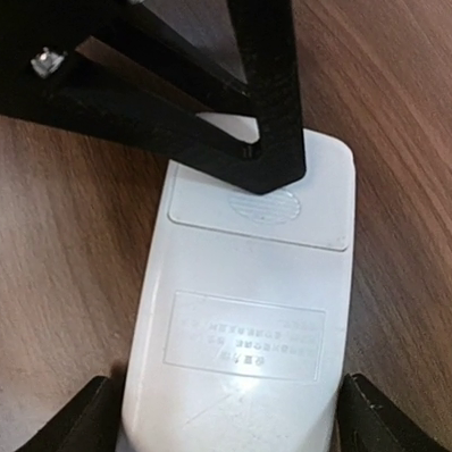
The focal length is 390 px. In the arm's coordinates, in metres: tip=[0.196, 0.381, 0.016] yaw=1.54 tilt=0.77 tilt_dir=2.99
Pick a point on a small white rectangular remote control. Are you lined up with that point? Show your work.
Small white rectangular remote control: at (235, 365)
Spot straight below the gripper: (228, 399)
Offset right in the picture ≈ 0.000 m
Offset up in the picture ≈ 0.011 m
Picture right, in the arm's axes = (cos(yaw), sin(yaw)) = (cos(1.54), sin(1.54)) = (0.031, 1.000)
Picture up, in the arm's axes = (-sin(yaw), cos(yaw)) = (-1.000, 0.031)
Move = offset right * picture right + offset up * picture up = 0.000 * (0.031, 1.000) + 0.011 * (-1.000, 0.031) = (-0.011, 0.000) m
Target = tip + move = (0.196, 0.381) + (-0.011, 0.000) = (0.185, 0.381) m
Length of the move = sqrt((-0.011)^2 + 0.000^2) = 0.011 m
Lined up (within 0.02 m)? 0.011 < 0.02, so yes
